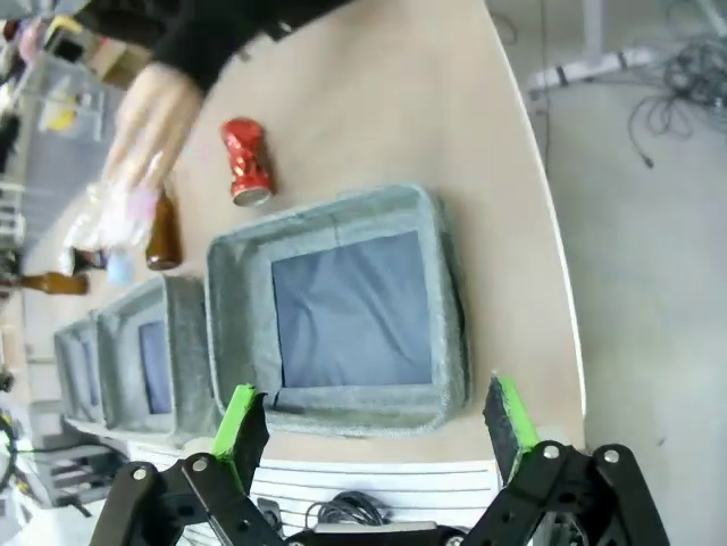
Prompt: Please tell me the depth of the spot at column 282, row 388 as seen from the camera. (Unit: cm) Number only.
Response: 50.3

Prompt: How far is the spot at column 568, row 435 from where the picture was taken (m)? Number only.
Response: 0.346

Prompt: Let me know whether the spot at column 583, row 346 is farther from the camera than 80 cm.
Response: Yes

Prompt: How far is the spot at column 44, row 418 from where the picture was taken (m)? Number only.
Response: 1.886

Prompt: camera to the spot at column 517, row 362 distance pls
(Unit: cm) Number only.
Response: 37.9

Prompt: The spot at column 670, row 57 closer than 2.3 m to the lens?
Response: Yes

